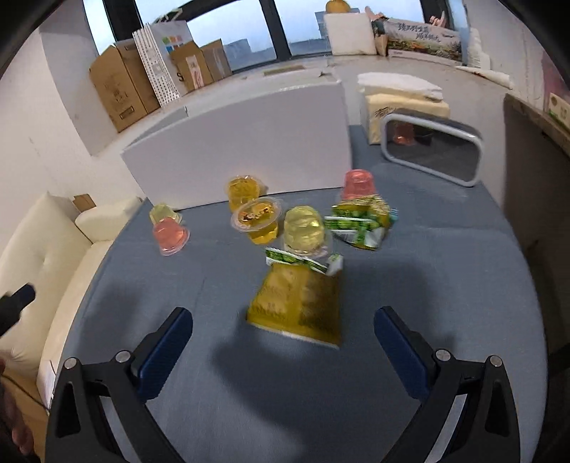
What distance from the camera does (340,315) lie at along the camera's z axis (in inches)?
5.72

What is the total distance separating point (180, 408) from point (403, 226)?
0.797 feet

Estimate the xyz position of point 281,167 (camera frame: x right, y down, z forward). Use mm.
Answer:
(1, -84, 223)

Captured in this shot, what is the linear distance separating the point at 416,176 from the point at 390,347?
219 millimetres

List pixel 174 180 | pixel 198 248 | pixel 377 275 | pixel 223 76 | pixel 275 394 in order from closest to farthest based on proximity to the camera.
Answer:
pixel 275 394 → pixel 377 275 → pixel 198 248 → pixel 174 180 → pixel 223 76

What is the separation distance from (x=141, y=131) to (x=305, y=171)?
58.8 cm

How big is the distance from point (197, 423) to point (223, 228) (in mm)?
195

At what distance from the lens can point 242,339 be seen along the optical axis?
5.91 inches

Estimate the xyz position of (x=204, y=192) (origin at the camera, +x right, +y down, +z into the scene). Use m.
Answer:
(-0.097, -0.068, 0.260)

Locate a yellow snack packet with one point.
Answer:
(299, 303)

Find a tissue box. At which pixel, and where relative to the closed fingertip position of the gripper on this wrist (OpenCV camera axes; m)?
(398, 103), offset (0.159, -0.230, 0.090)

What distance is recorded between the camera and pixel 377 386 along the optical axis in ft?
0.350

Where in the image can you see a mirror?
(431, 150)

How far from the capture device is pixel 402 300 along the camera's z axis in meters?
0.139

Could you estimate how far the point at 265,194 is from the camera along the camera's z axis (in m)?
0.255

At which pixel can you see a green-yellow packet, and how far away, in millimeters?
[362,221], 162 millimeters

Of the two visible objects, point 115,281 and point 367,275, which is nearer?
point 367,275

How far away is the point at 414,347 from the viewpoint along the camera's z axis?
0.223 feet

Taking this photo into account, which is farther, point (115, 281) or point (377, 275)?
point (115, 281)

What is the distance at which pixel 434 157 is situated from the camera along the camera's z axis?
196 mm

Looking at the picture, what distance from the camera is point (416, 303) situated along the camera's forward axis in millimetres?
133
